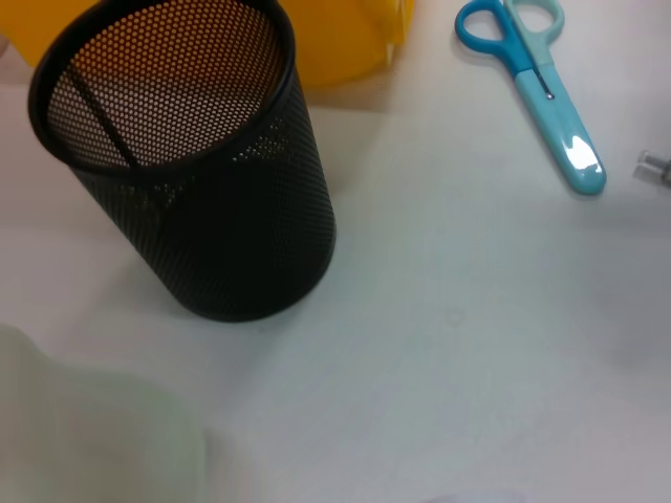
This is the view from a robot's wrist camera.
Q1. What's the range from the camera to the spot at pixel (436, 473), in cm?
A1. Approx. 22.4 cm

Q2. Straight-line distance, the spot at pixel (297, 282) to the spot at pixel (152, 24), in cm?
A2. Approx. 10.8 cm

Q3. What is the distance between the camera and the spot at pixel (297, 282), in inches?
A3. Approx. 10.0 in

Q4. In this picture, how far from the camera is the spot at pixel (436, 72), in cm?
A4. Approx. 31.9 cm

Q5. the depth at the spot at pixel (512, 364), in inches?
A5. Approx. 9.4 in

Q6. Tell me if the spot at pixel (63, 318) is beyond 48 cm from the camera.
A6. No

